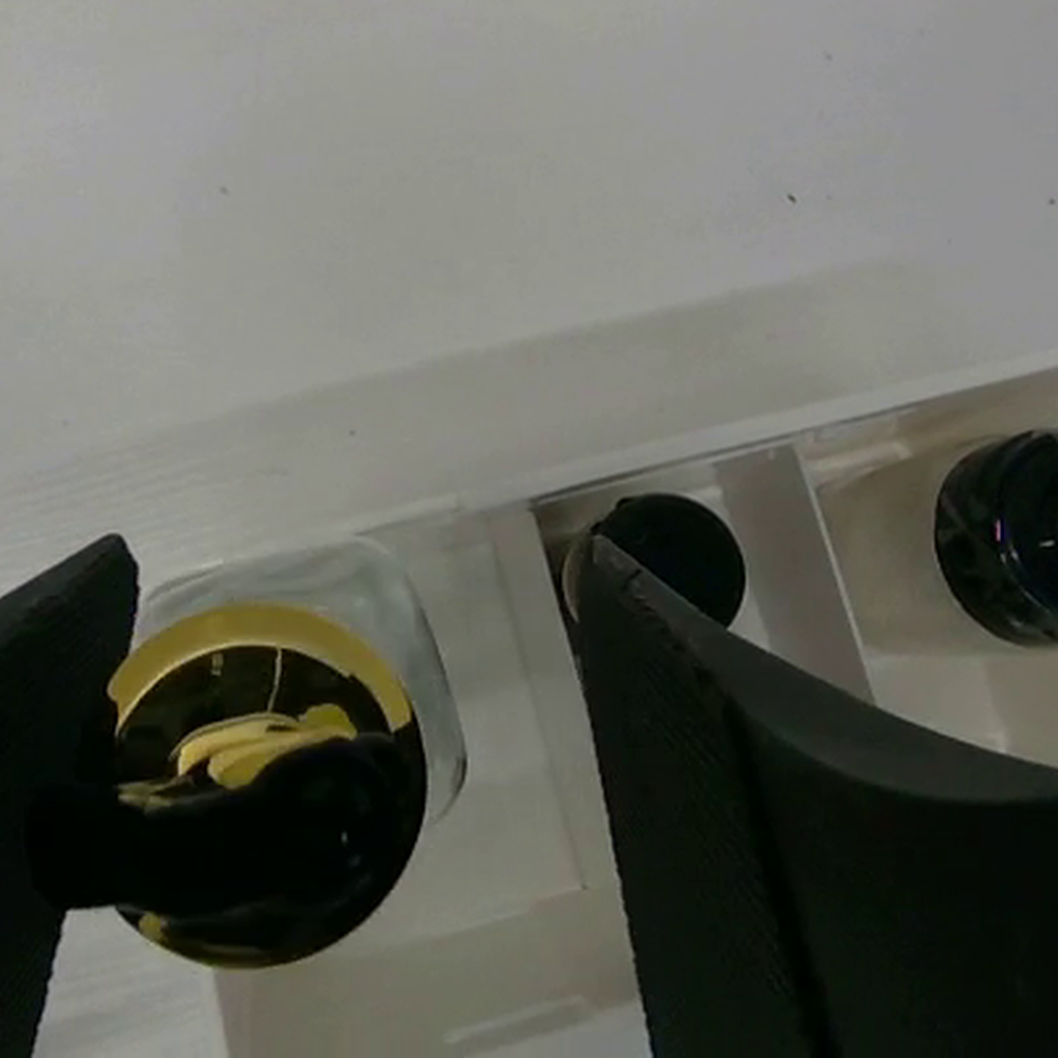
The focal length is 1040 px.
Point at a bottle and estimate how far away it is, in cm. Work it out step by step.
Location: (1035, 539)
Edge pixels: (1026, 434), (1038, 647)
Span in the image = √((1038 − 1026)² + (647 − 434)²) = 213 px
Physical span ≈ 5.6 cm
Depth = focal length × physical span / span in the image = 1040 × 5.6 / 213 = 27.3 cm
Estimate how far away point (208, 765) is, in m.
0.11
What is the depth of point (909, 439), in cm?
32.8
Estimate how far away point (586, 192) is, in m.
0.40
